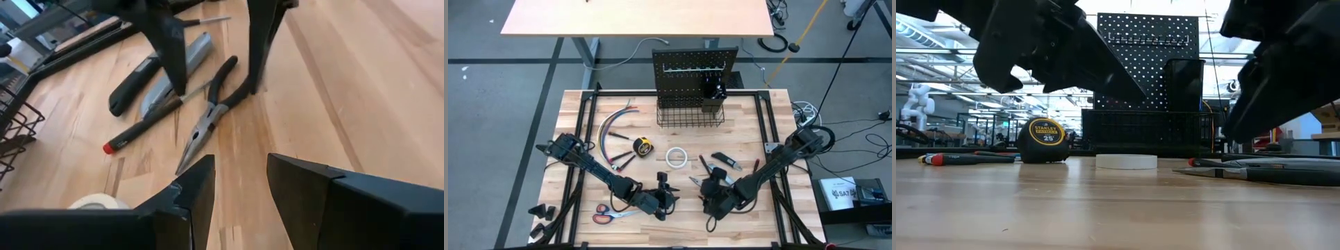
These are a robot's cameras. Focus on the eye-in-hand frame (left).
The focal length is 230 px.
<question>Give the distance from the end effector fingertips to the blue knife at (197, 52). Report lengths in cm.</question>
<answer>23.4 cm.</answer>
